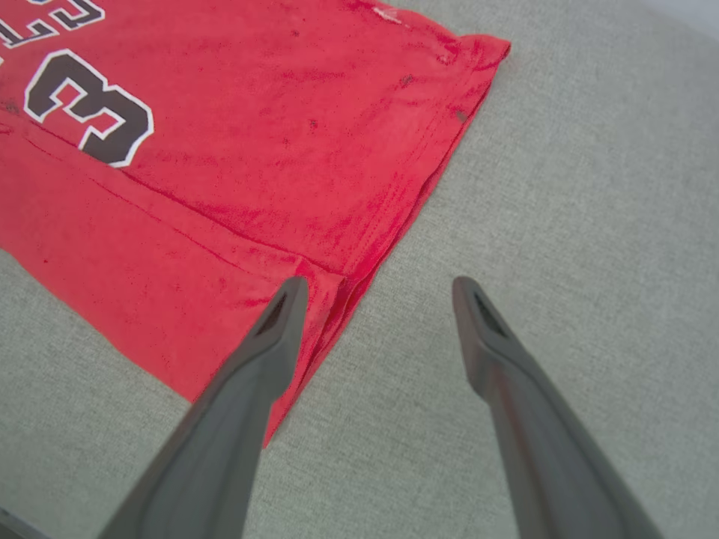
Q: Which is the more distant of point x=628, y=32 and point x=717, y=443?
A: Point x=628, y=32.
Q: what depth is point x=524, y=246 at
[centimeters]
A: 20.6 cm.
Q: Estimate the distance from the camera to point x=177, y=125. [centimeters]
A: 20.6 cm.
Q: what depth is point x=58, y=397 at
[centimeters]
A: 19.6 cm.
Q: Tell me the distance from the camera to point x=353, y=448. [centimeters]
A: 19.2 cm.
Q: what is distance between point x=524, y=246 and point x=353, y=448
[centimeters]
A: 14.6 cm.
Q: How far is point x=58, y=397 from point x=717, y=443 in centimeters?
A: 37.2 cm.
Q: camera to point x=141, y=235 distance pls
[centimeters]
A: 19.9 cm.
